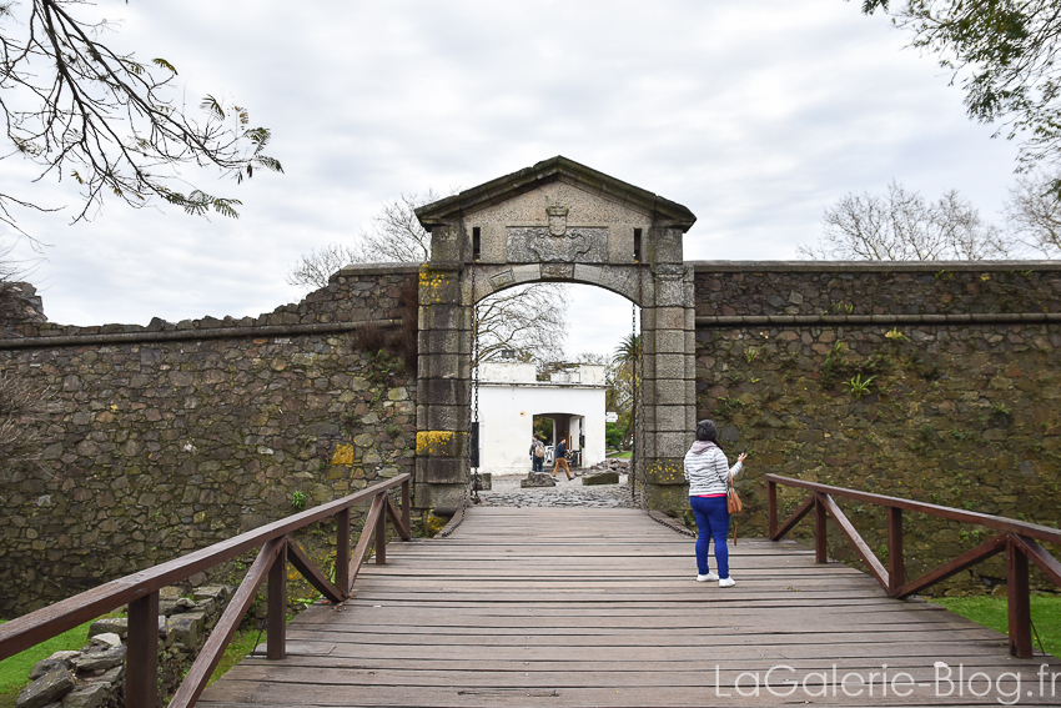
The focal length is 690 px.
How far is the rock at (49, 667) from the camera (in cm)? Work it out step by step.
Endpoints: (28, 676), (69, 662)
True size ≈ 30.5 cm
Size in pixels = √((69 − 28)² + (676 − 662)²) = 43 px
Depth = focal length × true size / size in pixels = 690 × 30.5 / 43 = 489.4 cm
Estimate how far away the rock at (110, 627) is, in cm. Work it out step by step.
Endpoints: (89, 628), (127, 628)
True size ≈ 32.4 cm
Size in pixels = 127 − 89 = 38 px
Depth = focal length × true size / size in pixels = 690 × 32.4 / 38 = 588.3 cm
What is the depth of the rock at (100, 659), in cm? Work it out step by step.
Endpoints: (75, 666), (126, 653)
True size ≈ 38.3 cm
Size in pixels = √((126 − 75)² + (666 − 653)²) = 53 px
Depth = focal length × true size / size in pixels = 690 × 38.3 / 53 = 498.6 cm
